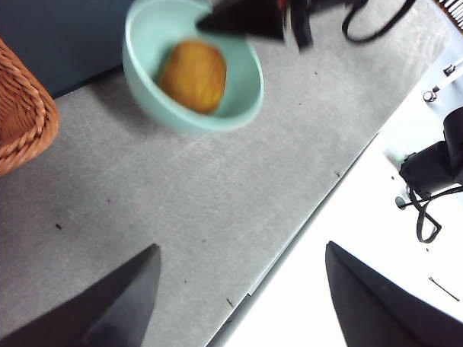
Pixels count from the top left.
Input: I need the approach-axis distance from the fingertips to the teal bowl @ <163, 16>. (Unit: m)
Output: 0.238 m
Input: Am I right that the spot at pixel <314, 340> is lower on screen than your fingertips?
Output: Yes
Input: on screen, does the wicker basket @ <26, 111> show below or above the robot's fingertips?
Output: Above
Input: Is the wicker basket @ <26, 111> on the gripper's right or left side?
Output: Left
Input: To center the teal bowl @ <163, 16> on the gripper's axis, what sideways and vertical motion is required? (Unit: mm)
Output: 74 mm to the left; 91 mm up
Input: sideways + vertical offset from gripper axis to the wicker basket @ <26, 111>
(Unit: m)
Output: 0.155 m to the left; 0.023 m up
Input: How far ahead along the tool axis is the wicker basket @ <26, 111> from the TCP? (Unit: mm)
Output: 139 mm
